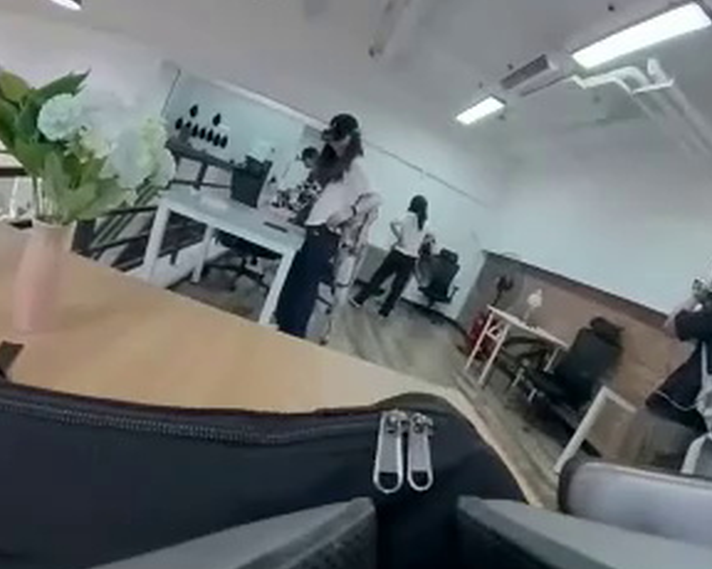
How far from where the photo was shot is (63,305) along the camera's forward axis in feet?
1.514

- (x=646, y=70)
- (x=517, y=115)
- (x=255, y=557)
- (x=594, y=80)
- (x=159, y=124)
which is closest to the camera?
(x=255, y=557)

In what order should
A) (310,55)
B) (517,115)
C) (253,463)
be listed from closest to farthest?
(253,463)
(517,115)
(310,55)

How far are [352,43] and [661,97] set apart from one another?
4601 millimetres

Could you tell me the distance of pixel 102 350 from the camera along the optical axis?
0.413 m

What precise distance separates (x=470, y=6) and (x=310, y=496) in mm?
4415

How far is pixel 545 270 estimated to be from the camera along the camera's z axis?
4.099 metres

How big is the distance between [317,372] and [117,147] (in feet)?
1.395

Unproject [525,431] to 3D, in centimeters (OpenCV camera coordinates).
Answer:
(137.5, 120.5, 270.1)

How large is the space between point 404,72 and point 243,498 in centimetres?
621.6

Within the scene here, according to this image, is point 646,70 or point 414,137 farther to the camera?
point 414,137

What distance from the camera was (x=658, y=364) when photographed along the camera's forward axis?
240.4 centimetres

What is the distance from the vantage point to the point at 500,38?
3.468 m

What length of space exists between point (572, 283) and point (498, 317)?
0.916 metres

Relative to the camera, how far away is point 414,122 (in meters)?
5.409

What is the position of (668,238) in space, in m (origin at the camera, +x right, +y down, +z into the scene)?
(2.741, -0.472, 2.633)

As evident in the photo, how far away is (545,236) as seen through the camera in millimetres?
4286

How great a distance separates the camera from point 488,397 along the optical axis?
127.33 inches

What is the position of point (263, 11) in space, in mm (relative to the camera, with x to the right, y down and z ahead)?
(-1496, -4162, 5092)

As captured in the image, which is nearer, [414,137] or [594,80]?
[594,80]

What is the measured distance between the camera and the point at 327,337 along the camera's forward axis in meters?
3.188

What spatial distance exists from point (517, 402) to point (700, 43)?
3432 mm
